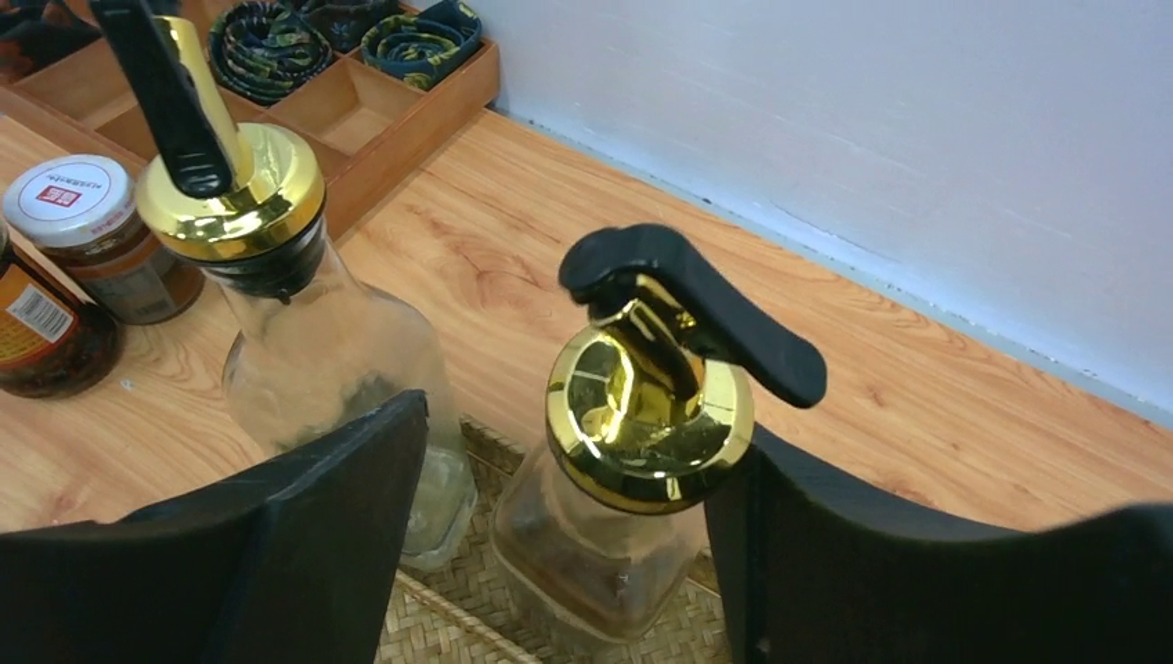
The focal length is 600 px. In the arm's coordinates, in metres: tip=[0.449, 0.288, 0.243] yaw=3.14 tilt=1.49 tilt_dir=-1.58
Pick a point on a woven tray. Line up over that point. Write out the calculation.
Woven tray: pixel (454, 616)
Spot straight below the gripper: (538, 594)
Gap right in the image: about -0.038 m
Gap up in the image: about -0.021 m
Image right, in the arm's axes = (cos(yaw), sin(yaw)) = (cos(3.14), sin(3.14)) = (-1.000, 0.002)
Image up, in the arm's axes = (-sin(yaw), cos(yaw)) = (-0.002, -1.000)
Move = gap right * image right + gap up * image up = -0.038 * (-1.000, 0.002) + (-0.021) * (-0.002, -1.000) = (0.038, 0.021) m
Target = tip + move = (0.449, 0.288) + (0.038, 0.021) = (0.487, 0.309) m
Length of the move = sqrt(0.038^2 + 0.021^2) = 0.043 m
Lined up to begin with (within 0.02 m)? 0.043 >= 0.02, so no
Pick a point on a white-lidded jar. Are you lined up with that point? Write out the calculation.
White-lidded jar: pixel (71, 210)
Spot straight below the gripper: (538, 594)
Gap right in the image: about -0.264 m
Gap up in the image: about 0.168 m
Image right, in the arm's axes = (cos(yaw), sin(yaw)) = (cos(3.14), sin(3.14)) = (-1.000, 0.002)
Image up, in the arm's axes = (-sin(yaw), cos(yaw)) = (-0.002, -1.000)
Move = gap right * image right + gap up * image up = -0.264 * (-1.000, 0.002) + 0.168 * (-0.002, -1.000) = (0.264, -0.169) m
Target = tip + move = (0.449, 0.288) + (0.264, -0.169) = (0.713, 0.119) m
Length of the move = sqrt(0.264^2 + (-0.169)^2) = 0.313 m
Lined up (within 0.02 m)? 0.313 >= 0.02, so no
